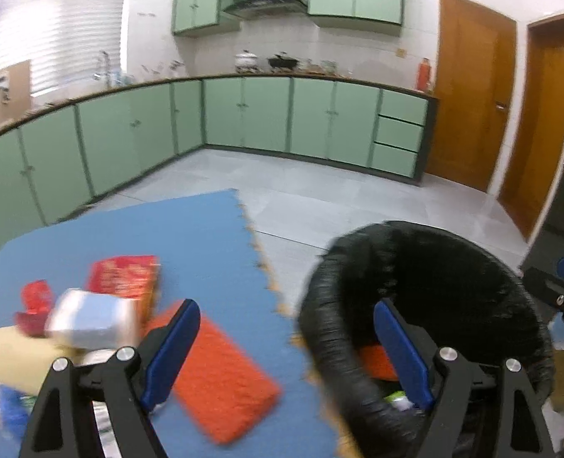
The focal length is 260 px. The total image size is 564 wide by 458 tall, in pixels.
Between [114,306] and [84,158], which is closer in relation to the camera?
[114,306]

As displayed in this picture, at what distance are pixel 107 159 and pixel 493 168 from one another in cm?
349.4

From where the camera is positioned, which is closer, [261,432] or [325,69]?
[261,432]

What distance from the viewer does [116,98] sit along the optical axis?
4.465ft

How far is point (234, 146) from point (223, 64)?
44.51 inches

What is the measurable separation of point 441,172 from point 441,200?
2.311 feet

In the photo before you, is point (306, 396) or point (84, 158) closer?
point (306, 396)

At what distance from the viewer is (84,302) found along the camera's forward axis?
0.163m

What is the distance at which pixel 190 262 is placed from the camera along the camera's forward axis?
299 mm

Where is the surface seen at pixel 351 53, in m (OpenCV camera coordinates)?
(0.663, -1.718, 2.000)

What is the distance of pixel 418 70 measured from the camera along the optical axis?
1833 mm

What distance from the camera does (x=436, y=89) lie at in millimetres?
1846

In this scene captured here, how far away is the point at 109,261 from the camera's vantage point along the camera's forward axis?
23.8 centimetres

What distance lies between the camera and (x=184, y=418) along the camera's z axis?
14.7cm

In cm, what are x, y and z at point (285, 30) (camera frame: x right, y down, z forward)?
(1.7, -207.6, 208.3)

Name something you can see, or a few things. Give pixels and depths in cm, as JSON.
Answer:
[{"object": "blue mat", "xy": [203, 231], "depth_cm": 35.6}, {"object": "red packet", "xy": [124, 276], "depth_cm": 24.4}, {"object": "paper cup", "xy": [91, 322], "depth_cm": 14.9}]

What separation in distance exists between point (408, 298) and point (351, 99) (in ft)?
6.040

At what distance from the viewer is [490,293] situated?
0.960 ft
